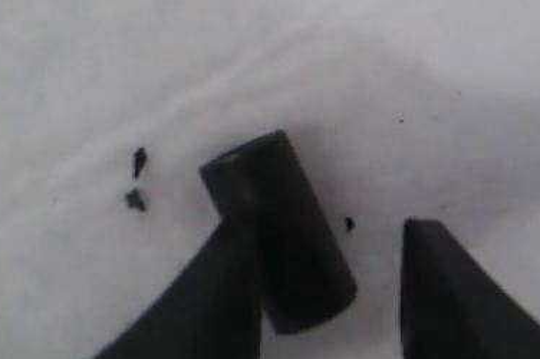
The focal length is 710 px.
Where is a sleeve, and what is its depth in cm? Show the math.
Pixel: (280, 229)
Opposite edges: (240, 147), (322, 322)
Apparent span = sqrt((322 - 240)**2 + (322 - 147)**2) = 193 px
Real span ~ 3.5 cm
Depth = focal length * real span / apparent span = 710 * 3.5 / 193 = 12.9 cm
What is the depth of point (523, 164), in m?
0.15
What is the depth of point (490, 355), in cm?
7.7
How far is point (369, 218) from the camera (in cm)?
14.4
